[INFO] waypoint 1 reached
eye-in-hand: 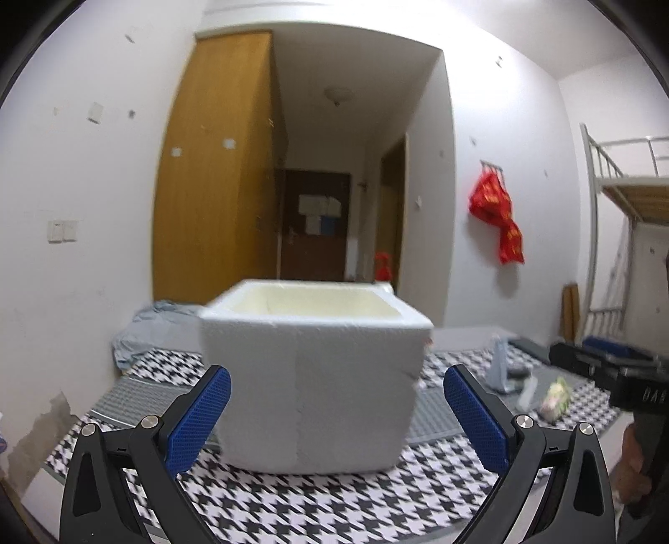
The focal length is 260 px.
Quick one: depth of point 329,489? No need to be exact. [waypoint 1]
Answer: 19 cm
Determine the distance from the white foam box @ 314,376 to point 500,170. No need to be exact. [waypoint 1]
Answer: 188 cm
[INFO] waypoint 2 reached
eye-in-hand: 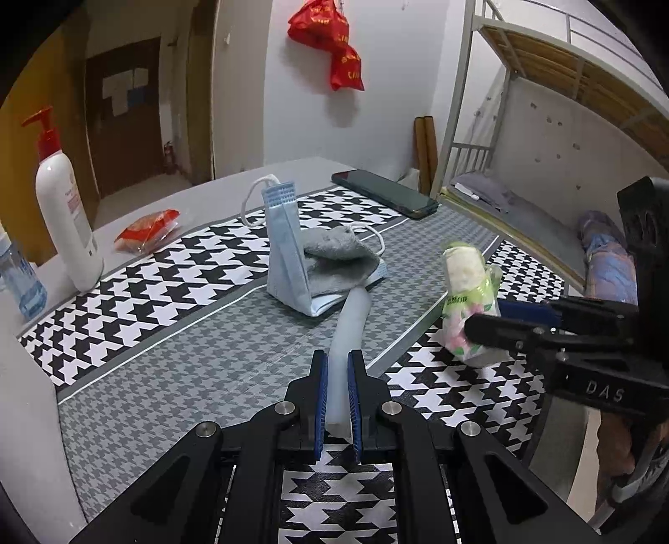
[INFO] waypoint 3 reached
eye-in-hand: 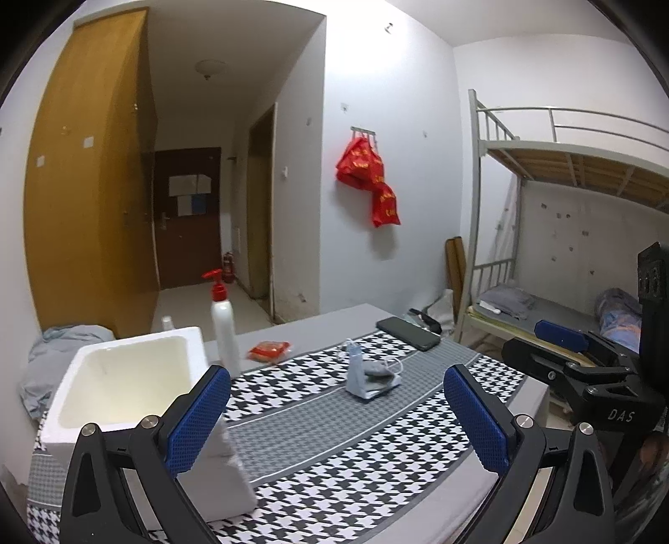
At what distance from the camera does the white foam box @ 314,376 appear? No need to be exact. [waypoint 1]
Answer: 18 cm
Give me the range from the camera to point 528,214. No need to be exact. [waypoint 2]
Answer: 126 cm
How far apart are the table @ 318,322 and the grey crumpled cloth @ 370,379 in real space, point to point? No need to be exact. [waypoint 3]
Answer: 30 cm
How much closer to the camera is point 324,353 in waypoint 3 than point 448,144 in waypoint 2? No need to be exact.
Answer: 51 cm
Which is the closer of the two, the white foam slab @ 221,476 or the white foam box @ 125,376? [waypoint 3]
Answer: the white foam slab
